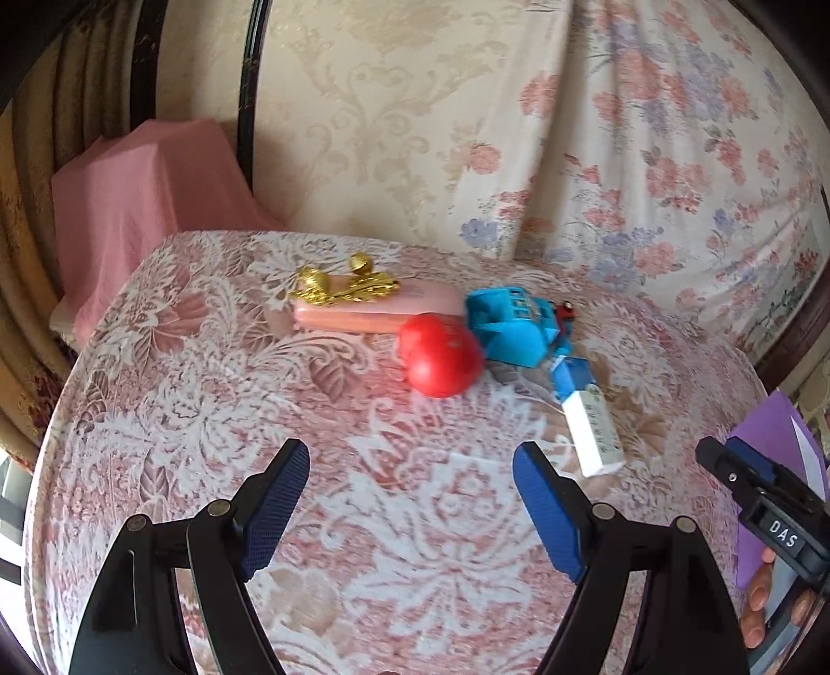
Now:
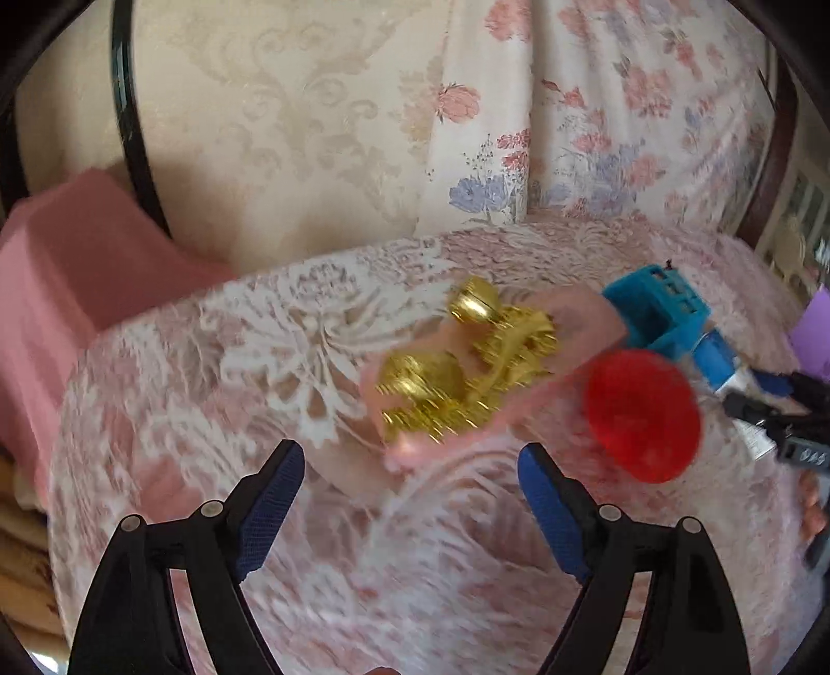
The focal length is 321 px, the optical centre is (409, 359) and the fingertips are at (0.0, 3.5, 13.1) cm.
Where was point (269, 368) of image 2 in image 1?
[270, 275]
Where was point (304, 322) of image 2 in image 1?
[298, 261]
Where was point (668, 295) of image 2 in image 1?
[511, 305]
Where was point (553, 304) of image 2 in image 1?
[414, 283]
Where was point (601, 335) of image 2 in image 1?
[430, 305]
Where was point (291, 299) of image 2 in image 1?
[299, 250]
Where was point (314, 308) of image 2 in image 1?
[307, 257]
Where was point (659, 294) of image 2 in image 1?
[505, 302]
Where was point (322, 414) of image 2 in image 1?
[281, 299]
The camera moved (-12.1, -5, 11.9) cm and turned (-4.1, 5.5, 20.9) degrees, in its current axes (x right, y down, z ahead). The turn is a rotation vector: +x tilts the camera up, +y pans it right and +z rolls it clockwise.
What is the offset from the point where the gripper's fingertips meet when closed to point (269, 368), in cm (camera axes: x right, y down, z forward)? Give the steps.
In image 1: (270, 275)
Lens distortion: too large to triangulate
Estimated depth ~ 15.9 cm
Right of the camera ~ -7.5 cm
Down from the camera ~ 0.5 cm
Offset = (right, down, depth) - fingertips = (-7.5, 0.5, 15.9) - (0.0, 3.5, 13.1) = (-7.5, -3.0, 2.8) cm
Between the fingers? no
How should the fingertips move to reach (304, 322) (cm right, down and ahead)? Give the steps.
In image 1: (298, 261)
Lens distortion: too large to triangulate
Estimated depth ~ 18.0 cm
Right of the camera ~ -6.2 cm
Down from the camera ~ -2.2 cm
Offset = (right, down, depth) - fingertips = (-6.2, -2.2, 18.0) - (0.0, 3.5, 13.1) = (-6.2, -5.7, 4.9) cm
Between the fingers? no
